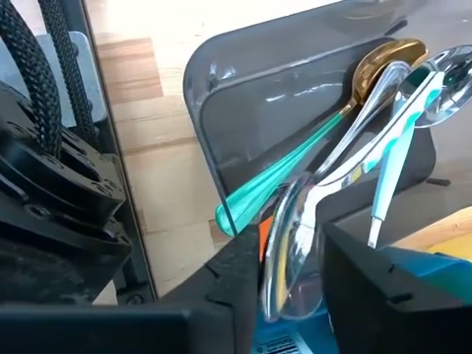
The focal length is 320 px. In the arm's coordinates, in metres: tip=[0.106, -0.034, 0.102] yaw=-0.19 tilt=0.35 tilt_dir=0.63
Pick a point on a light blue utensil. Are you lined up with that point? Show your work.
Light blue utensil: pixel (390, 169)
Going straight down, the gripper lands at: (248, 203)
Error right in the picture: about 0.081 m
Error up in the picture: about 0.019 m
Picture right, in the arm's axes = (cos(yaw), sin(yaw)) = (cos(-0.19), sin(-0.19)) = (0.982, -0.189)
Picture up, in the arm's axes = (-sin(yaw), cos(yaw)) = (0.189, 0.982)
Move = error right * picture right + error up * picture up = 0.081 * (0.982, -0.189) + 0.019 * (0.189, 0.982) = (0.083, 0.003) m
Goal = tip + move = (0.106, -0.034) + (0.083, 0.003) = (0.189, -0.031) m
Length of the move = sqrt(0.083^2 + 0.003^2) = 0.083 m
Lined up (within 0.02 m)? 0.083 >= 0.02, so no
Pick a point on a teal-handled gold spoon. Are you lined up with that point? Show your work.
Teal-handled gold spoon: pixel (283, 170)
Going straight down, the gripper lands at: (248, 203)
Error right in the picture: about 0.023 m
Error up in the picture: about 0.018 m
Picture right, in the arm's axes = (cos(yaw), sin(yaw)) = (cos(-0.19), sin(-0.19)) = (0.982, -0.189)
Picture up, in the arm's axes = (-sin(yaw), cos(yaw)) = (0.189, 0.982)
Move = error right * picture right + error up * picture up = 0.023 * (0.982, -0.189) + 0.018 * (0.189, 0.982) = (0.026, 0.013) m
Goal = tip + move = (0.106, -0.034) + (0.026, 0.013) = (0.132, -0.021) m
Length of the move = sqrt(0.026^2 + 0.013^2) = 0.029 m
Lined up (within 0.02 m)? 0.029 >= 0.02, so no
